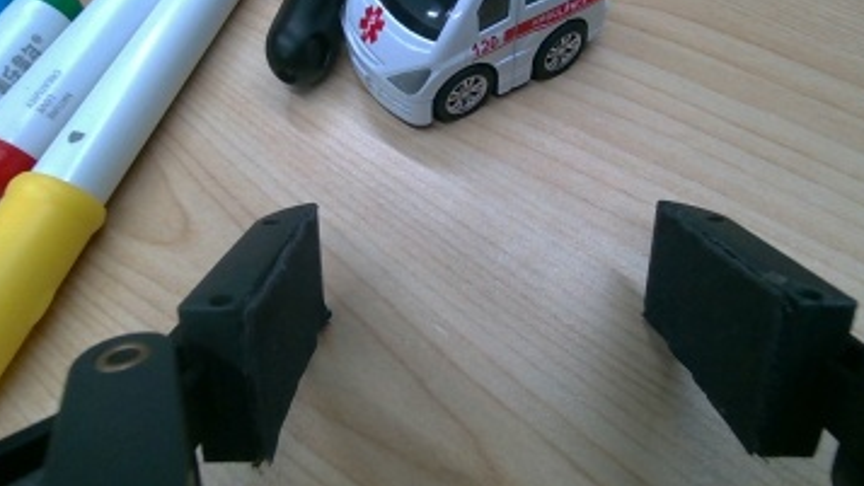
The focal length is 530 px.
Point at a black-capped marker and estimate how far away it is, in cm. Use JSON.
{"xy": [310, 10], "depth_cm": 12.8}
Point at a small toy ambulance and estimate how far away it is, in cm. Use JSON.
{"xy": [477, 1], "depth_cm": 10.6}
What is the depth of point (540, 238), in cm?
11.5
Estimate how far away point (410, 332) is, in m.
0.104
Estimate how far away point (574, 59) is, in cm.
13.6
